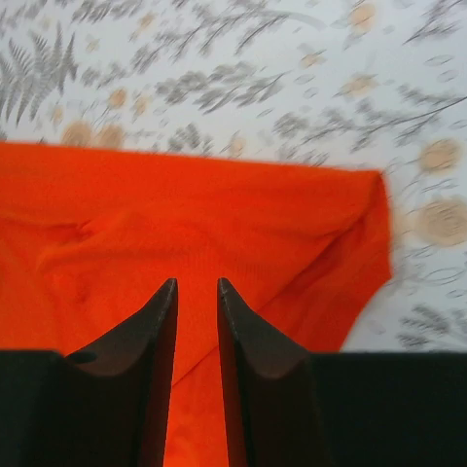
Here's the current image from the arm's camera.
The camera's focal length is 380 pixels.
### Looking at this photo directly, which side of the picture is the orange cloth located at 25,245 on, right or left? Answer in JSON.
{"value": "left"}

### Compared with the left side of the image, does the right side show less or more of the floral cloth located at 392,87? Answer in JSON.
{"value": "more"}

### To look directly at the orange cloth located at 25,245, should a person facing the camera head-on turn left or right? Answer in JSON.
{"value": "right"}

